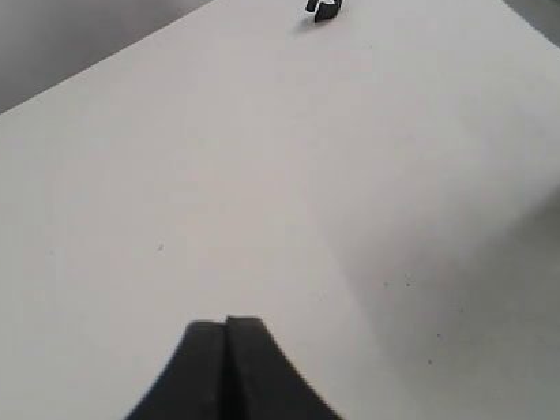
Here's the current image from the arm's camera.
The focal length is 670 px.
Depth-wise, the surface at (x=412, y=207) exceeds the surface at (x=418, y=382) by 3 inches.
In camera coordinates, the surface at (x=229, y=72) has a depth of 20 inches.
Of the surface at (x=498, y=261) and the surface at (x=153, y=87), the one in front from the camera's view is the surface at (x=498, y=261).
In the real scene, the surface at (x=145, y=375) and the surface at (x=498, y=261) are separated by 7 inches, point to point.
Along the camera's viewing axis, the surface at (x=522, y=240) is 12 inches out.
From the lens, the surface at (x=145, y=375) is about 13 inches away.
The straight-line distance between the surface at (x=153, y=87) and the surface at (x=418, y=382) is 14 inches.
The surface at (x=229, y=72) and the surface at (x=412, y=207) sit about 9 inches from each other.
